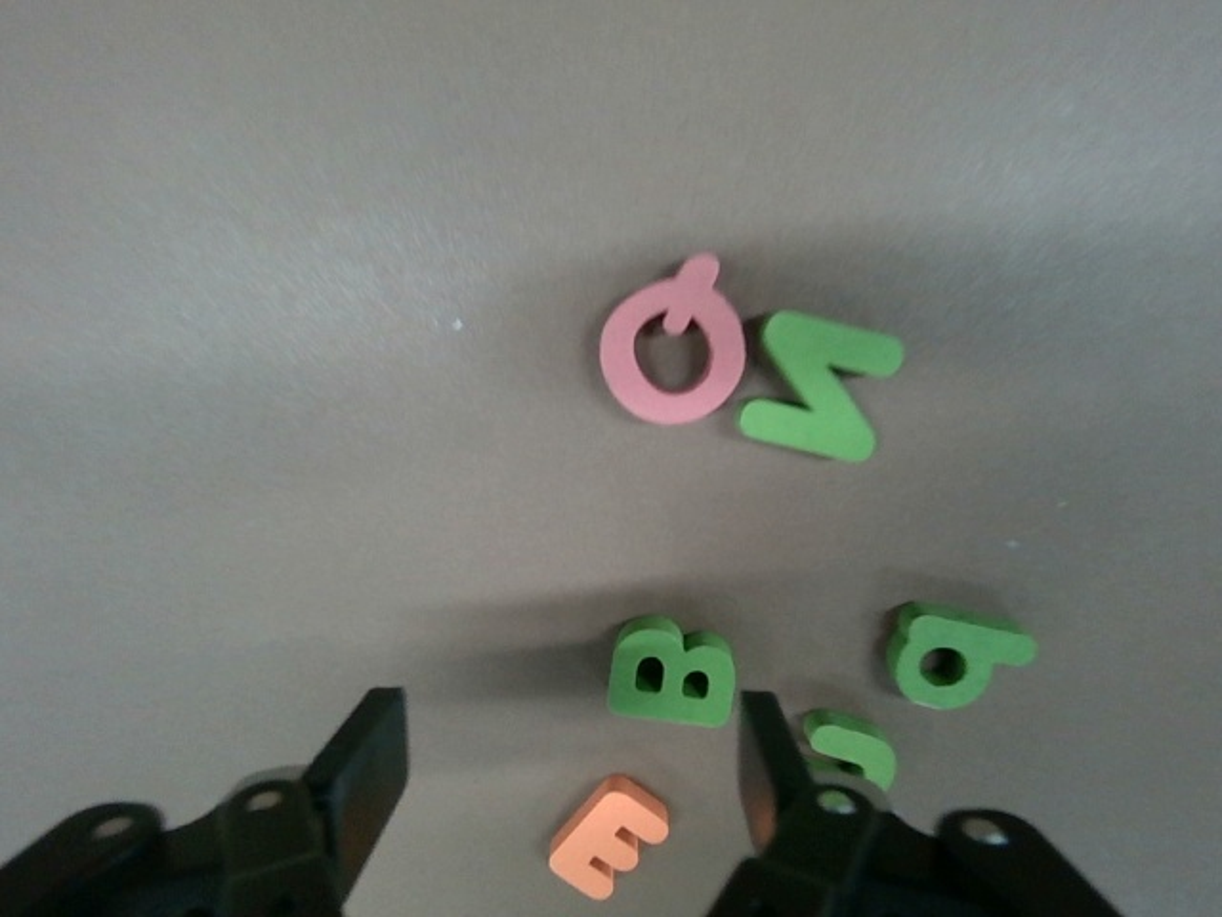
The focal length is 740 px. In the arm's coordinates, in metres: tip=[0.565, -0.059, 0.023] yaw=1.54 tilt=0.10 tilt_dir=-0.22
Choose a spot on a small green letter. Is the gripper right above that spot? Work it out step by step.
Small green letter: pixel (673, 677)
Where the gripper would land: (580, 682)
Gap right in the image ≈ 0.024 m
Gap up in the image ≈ 0.006 m
Image right, in the arm's axes = (cos(yaw), sin(yaw)) = (cos(1.54), sin(1.54)) = (0.031, 1.000)
Image up, in the arm's axes = (-sin(yaw), cos(yaw)) = (-1.000, 0.031)
Move = gap right × image right + gap up × image up = 0.024 × (0.031, 1.000) + 0.006 × (-1.000, 0.031) = (-0.005, 0.024) m
Target = tip + move = (0.565, -0.059) + (-0.005, 0.024) = (0.560, -0.035) m
Distance to move = √((-0.005)² + 0.024²) = 0.025 m
Lined up (within 0.02 m)? 0.025 ≥ 0.02, so no
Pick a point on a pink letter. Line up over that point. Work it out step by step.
Pink letter: pixel (684, 300)
Where the gripper would land: (580, 682)
Gap right in the image ≈ 0.026 m
Gap up in the image ≈ 0.097 m
Image right, in the arm's axes = (cos(yaw), sin(yaw)) = (cos(1.54), sin(1.54)) = (0.031, 1.000)
Image up, in the arm's axes = (-sin(yaw), cos(yaw)) = (-1.000, 0.031)
Move = gap right × image right + gap up × image up = 0.026 × (0.031, 1.000) + 0.097 × (-1.000, 0.031) = (-0.096, 0.029) m
Target = tip + move = (0.565, -0.059) + (-0.096, 0.029) = (0.469, -0.030) m
Distance to move = √((-0.096)² + 0.029²) = 0.100 m
Lined up already (within 0.02 m)? 0.100 ≥ 0.02, so no
